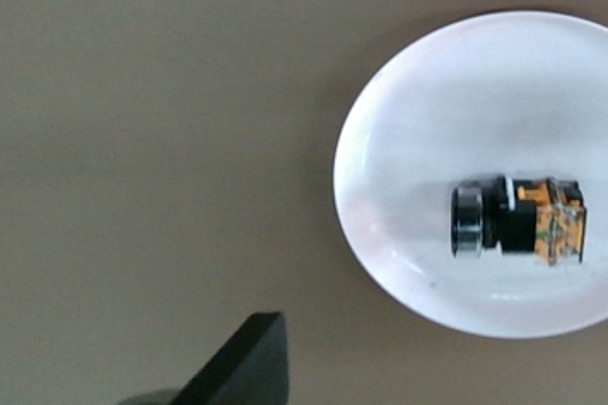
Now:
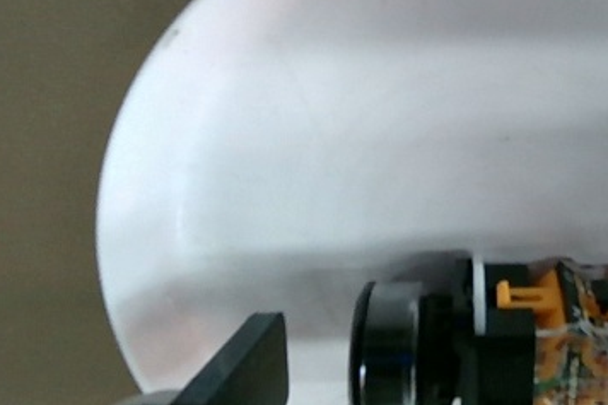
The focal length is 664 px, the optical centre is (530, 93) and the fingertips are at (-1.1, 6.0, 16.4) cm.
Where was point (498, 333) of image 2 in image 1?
[519, 210]
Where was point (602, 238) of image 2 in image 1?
[569, 166]
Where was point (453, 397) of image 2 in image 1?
[497, 240]
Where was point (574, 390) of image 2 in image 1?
[554, 237]
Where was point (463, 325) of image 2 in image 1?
[503, 205]
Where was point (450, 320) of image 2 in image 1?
[496, 203]
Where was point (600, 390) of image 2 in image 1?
[566, 237]
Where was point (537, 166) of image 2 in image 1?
[537, 132]
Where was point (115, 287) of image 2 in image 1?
[338, 189]
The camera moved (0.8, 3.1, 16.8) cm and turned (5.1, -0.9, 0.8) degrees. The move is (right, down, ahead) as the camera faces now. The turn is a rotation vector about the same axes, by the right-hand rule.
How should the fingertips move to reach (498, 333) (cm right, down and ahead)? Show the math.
Same point in image 1: (519, 210)
Lens distortion: small
With the camera's turn undone = (519, 210) rotated by (-5.1, 0.9, -0.8) degrees = (531, 272)
Disparity in y = 272 - 333 = -61 px
Pixels from centre = 272 - 93 = 179 px
Depth = (focal length · move down - pixels from centre · move ahead) / disparity = (664 · 3.1 - 179 · 16.8) / (-61) = (2058.4 - 3007.2) / (-61) = -948.8 / (-61) = 15.6 cm
Right of the camera = (x - centre x) · depth / focal length = (498 - 530) · 15.6 / 664 = -0.8 cm
Down from the camera = (y - centre y) · depth / focal length = (333 - 93) · 15.6 / 664 = 5.6 cm
Offset = (right, down, depth) - fingertips = (-0.8, 5.6, 15.6) - (-1.1, 6.0, 16.4) = (0.3, -0.4, -0.8) cm
Between the fingers? yes
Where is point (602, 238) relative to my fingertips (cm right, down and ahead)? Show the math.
Same point in image 1: (569, 166)
Lens distortion: small
With the camera's turn undone = (569, 166) rotated by (-5.1, 0.9, -0.8) degrees = (582, 226)
Disparity in x = 582 - 602 = -20 px
Pixels from centre = 582 - 530 = 52 px
Depth = (focal length · move right - pixels from centre · move ahead) / disparity = (664 · 0.8 - 52 · 16.8) / (-20) = (531.2 - 873.6) / (-20) = -342.4 / (-20) = 17.1 cm
Right of the camera = (x - centre x) · depth / focal length = (602 - 530) · 17.1 / 664 = 1.9 cm
Down from the camera = (y - centre y) · depth / focal length = (238 - 93) · 17.1 / 664 = 3.7 cm
Offset = (right, down, depth) - fingertips = (1.9, 3.7, 17.1) - (-1.1, 6.0, 16.4) = (3.0, -2.3, 0.7) cm
Between the fingers? no
